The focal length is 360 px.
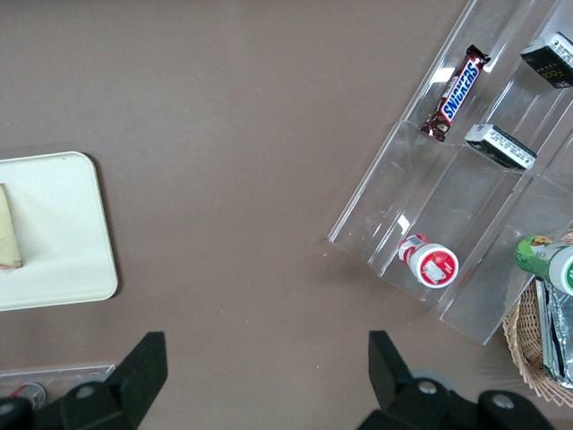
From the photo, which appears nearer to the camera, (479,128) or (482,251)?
(479,128)

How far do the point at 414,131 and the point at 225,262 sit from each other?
0.393 metres

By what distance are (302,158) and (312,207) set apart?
0.087m

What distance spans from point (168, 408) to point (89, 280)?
0.277 meters

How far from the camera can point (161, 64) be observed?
1.924ft

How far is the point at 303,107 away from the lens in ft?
1.948

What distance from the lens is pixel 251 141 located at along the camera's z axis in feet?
1.975

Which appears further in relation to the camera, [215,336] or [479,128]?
[215,336]

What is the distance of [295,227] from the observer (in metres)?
0.622

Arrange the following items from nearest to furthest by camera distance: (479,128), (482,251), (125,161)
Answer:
(479,128)
(482,251)
(125,161)

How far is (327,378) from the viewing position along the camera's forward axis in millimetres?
655

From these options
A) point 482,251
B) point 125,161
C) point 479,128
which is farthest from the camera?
point 125,161

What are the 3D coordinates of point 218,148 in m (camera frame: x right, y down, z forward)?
(-0.124, -0.109, 0.604)

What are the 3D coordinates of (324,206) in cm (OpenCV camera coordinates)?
(5.6, -1.0, 61.6)

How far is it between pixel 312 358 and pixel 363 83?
0.491 m

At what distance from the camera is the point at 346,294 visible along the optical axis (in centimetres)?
63.5

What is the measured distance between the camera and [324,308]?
0.638m

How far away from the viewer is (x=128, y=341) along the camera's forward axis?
2.144 ft

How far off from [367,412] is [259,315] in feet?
0.882

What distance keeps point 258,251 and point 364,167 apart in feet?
0.770

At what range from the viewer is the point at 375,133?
23.54 inches

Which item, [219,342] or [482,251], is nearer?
[482,251]

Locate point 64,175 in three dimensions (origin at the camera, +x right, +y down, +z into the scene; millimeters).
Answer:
(-388, -64, 612)
